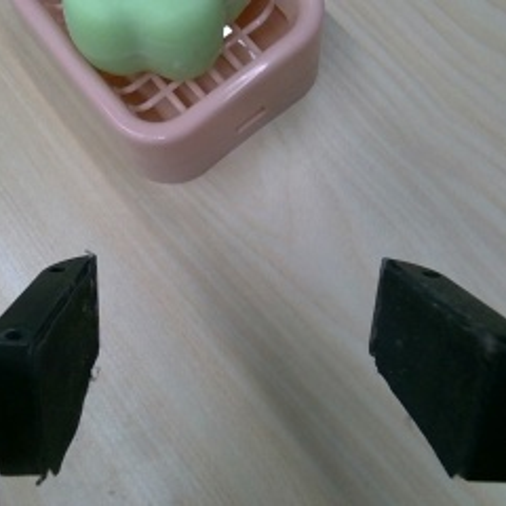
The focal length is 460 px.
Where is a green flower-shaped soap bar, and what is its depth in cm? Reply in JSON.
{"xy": [133, 36], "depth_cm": 14.2}
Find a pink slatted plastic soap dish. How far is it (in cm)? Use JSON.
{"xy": [178, 123], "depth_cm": 14.5}
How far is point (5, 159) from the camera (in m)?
0.190
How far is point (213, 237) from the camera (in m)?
0.172
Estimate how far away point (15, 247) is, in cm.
18.2
